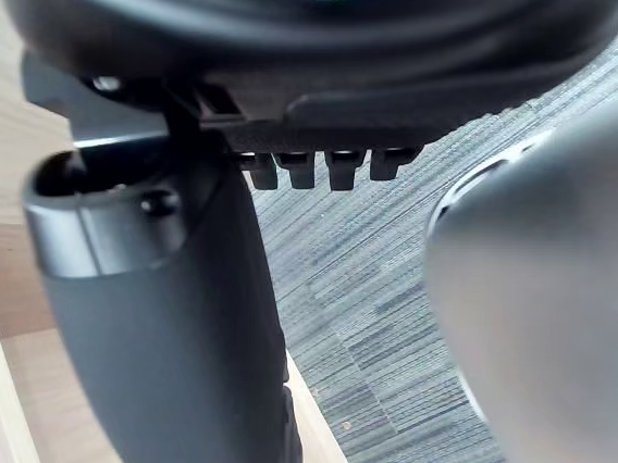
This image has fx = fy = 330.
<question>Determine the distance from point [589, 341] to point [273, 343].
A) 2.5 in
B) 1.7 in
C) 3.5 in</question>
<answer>C</answer>
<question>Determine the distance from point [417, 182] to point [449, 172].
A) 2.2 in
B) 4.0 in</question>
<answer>A</answer>
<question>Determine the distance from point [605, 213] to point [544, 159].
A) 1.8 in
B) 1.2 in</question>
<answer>B</answer>
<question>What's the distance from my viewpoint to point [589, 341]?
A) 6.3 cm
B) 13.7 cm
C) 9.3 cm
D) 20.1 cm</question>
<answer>C</answer>
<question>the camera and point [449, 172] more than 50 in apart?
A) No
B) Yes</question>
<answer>A</answer>
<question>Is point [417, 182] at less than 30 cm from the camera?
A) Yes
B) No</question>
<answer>B</answer>
